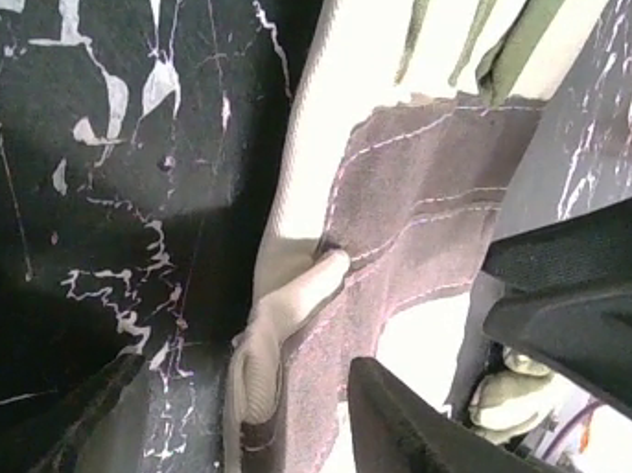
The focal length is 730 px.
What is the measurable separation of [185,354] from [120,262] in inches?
1.42

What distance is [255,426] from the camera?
158mm

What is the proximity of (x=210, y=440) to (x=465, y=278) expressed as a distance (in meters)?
0.12

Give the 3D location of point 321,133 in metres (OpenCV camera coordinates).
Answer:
(0.001, -0.021, 0.150)

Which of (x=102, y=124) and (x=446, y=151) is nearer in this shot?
(x=102, y=124)

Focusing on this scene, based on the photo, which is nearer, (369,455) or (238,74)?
(369,455)

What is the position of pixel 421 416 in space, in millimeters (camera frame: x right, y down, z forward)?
(15, 27, 107)

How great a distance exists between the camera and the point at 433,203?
0.22 meters

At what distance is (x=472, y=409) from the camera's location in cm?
40.4

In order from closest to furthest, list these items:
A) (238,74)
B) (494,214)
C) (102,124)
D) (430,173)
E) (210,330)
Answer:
(102,124) < (238,74) < (210,330) < (430,173) < (494,214)

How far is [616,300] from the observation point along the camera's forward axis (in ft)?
0.74

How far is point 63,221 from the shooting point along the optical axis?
0.12 meters

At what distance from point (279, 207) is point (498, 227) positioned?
0.19 meters

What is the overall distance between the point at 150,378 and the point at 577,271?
18.4 centimetres

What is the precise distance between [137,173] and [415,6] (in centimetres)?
7.4

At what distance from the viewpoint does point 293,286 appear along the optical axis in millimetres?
160

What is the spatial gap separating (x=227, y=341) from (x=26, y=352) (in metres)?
0.06

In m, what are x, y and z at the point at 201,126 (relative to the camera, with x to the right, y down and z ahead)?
(-0.022, -0.021, 0.138)

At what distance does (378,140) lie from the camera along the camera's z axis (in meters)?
0.17

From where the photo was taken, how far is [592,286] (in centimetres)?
22.6

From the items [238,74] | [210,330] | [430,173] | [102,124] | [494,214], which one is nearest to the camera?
[102,124]

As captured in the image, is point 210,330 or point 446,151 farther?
point 446,151

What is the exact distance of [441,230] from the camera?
9.14 inches
